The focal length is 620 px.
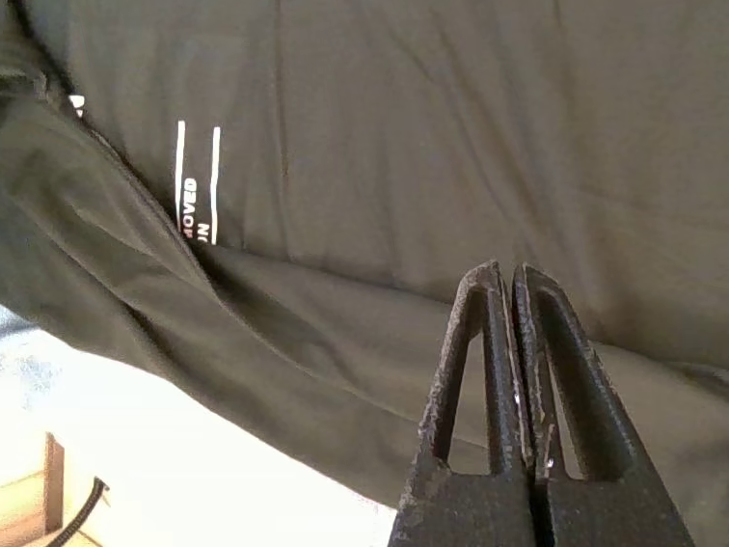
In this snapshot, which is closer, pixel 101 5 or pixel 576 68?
pixel 576 68

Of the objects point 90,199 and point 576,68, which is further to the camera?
point 90,199

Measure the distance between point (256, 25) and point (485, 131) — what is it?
0.135 metres

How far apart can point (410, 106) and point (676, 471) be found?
0.177 meters

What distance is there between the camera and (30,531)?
1710mm

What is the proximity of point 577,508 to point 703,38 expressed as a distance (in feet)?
0.608

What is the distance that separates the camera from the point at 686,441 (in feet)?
0.660

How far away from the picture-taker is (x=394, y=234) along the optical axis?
275 mm

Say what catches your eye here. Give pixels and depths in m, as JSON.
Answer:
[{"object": "shirt", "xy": [507, 91], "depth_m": 0.238}]

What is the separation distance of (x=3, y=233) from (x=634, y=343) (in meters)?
0.418

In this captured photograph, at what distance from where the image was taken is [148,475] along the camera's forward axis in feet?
1.412

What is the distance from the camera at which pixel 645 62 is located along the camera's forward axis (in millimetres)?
207

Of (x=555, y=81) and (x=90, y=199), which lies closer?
(x=555, y=81)

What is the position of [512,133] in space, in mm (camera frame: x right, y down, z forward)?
(59, -55, 239)

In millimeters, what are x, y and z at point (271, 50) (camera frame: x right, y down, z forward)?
(-43, -106, 309)

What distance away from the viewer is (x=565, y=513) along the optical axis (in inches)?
2.81

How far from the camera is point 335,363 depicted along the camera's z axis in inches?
11.39

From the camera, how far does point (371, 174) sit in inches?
11.03
